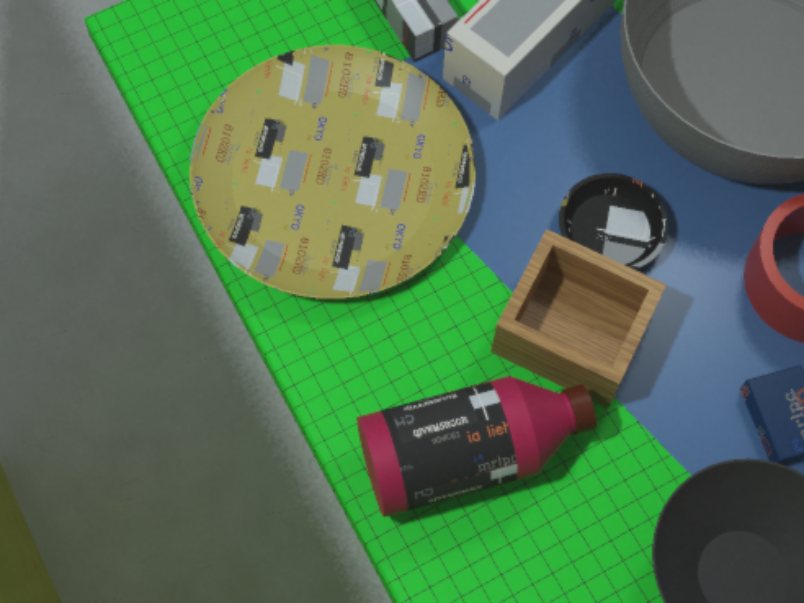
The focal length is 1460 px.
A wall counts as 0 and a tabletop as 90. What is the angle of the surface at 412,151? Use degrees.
90
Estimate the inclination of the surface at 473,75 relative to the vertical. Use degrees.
0
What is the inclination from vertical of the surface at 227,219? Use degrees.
60
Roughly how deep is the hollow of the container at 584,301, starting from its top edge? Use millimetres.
41
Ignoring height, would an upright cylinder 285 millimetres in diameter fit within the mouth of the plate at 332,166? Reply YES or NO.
NO.
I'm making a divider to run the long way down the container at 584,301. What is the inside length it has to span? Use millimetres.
69
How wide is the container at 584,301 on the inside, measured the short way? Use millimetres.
60
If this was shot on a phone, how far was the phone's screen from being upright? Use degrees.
68
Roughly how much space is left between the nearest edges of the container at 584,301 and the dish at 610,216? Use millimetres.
4
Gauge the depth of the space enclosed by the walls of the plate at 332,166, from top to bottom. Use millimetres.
18
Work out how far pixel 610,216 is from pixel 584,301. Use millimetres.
71
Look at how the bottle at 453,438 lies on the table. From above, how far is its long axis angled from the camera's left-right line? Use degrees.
16
